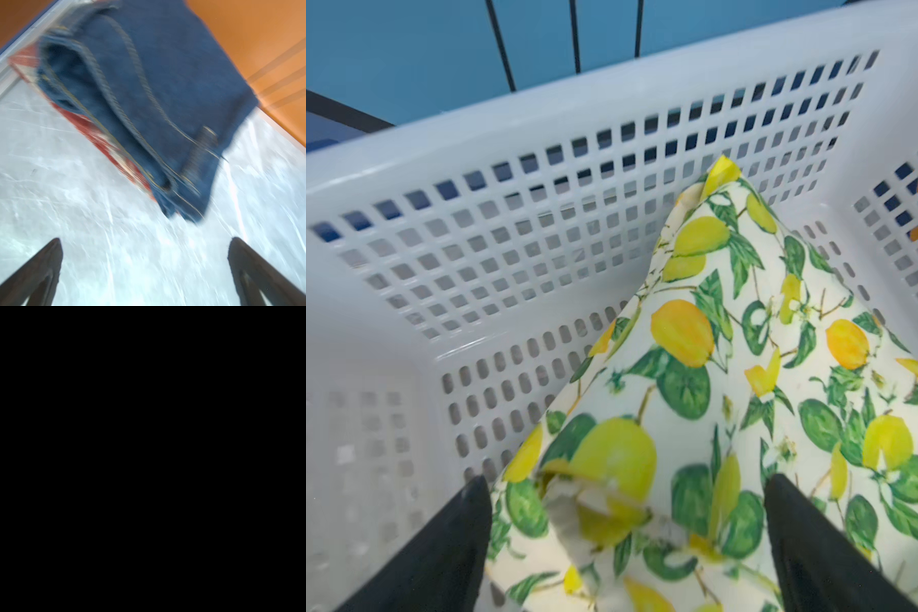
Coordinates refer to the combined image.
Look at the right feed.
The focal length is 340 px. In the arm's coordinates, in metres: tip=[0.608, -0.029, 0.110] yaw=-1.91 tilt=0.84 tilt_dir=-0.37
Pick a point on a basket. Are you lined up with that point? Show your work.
Basket: at (627, 158)
Spot straight below the gripper: (624, 492)
Error right in the image: about 0.002 m
Error up in the image: about 0.123 m
Image right, in the arm's axes = (cos(yaw), sin(yaw)) = (cos(-1.91), sin(-1.91)) = (-0.333, -0.943)
Image up, in the arm's axes = (-sin(yaw), cos(yaw)) = (0.943, -0.333)
Move = error right * image right + error up * image up = 0.002 * (-0.333, -0.943) + 0.123 * (0.943, -0.333) = (0.115, -0.043) m
Target = tip + move = (0.608, -0.029) + (0.115, -0.043) = (0.723, -0.072) m
Length of the move = sqrt(0.115^2 + (-0.043)^2) = 0.123 m
Lined up (within 0.02 m)? 0.123 >= 0.02, so no
